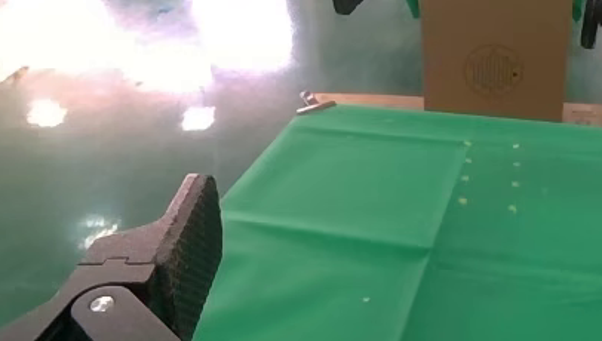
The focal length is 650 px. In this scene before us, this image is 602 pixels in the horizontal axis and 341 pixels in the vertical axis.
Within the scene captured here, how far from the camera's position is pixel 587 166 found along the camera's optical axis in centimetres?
94.8

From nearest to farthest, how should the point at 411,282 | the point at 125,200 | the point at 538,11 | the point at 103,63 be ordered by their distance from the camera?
1. the point at 411,282
2. the point at 538,11
3. the point at 125,200
4. the point at 103,63

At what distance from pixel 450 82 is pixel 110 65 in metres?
2.02

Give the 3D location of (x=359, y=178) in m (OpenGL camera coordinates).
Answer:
(0.090, -0.012, -0.964)

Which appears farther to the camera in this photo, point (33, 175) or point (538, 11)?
point (33, 175)

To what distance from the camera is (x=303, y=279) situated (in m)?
0.79

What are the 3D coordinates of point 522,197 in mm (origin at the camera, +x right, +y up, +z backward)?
(319, -40, -897)

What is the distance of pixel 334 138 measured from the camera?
1062 mm

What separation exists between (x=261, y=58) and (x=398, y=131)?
2.22m

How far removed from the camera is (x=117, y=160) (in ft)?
8.47

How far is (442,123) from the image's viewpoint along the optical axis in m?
1.08

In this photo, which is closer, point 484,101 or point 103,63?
point 484,101

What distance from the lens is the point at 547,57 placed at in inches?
64.76

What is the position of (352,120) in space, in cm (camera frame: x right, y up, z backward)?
(9.0, 8.5, -110.5)

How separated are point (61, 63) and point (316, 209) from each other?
276.2 centimetres

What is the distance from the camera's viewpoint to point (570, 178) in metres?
0.93

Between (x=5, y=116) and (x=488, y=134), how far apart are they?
2476 mm

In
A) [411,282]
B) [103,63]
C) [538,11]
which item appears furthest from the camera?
[103,63]

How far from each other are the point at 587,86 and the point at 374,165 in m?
1.92

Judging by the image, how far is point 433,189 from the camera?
93.0cm

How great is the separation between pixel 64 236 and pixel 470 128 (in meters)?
1.60

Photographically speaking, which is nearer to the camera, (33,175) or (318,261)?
(318,261)

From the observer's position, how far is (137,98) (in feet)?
9.73
